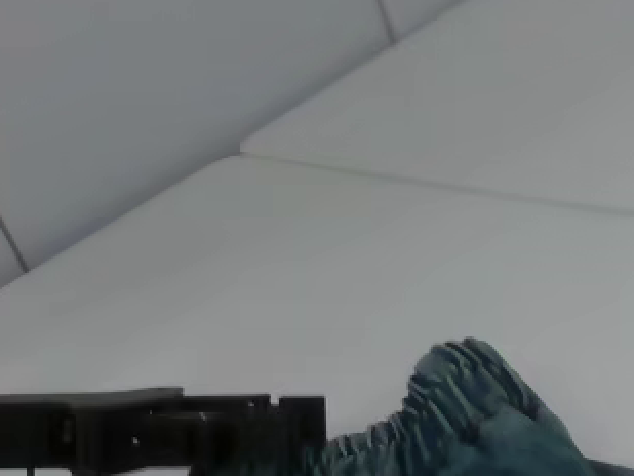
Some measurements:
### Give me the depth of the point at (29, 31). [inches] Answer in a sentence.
The point at (29, 31) sits 37.3 inches from the camera.

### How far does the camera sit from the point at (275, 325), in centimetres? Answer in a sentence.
The camera sees the point at (275, 325) at a depth of 71.0 centimetres.

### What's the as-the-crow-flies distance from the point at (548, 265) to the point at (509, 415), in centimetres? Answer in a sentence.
As the crow flies, the point at (548, 265) to the point at (509, 415) is 23.1 centimetres.

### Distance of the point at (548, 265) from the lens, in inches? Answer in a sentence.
The point at (548, 265) lies at roughly 25.4 inches from the camera.

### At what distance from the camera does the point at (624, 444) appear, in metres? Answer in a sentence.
Measured from the camera, the point at (624, 444) is 0.492 metres away.

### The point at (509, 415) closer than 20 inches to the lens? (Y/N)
Y.

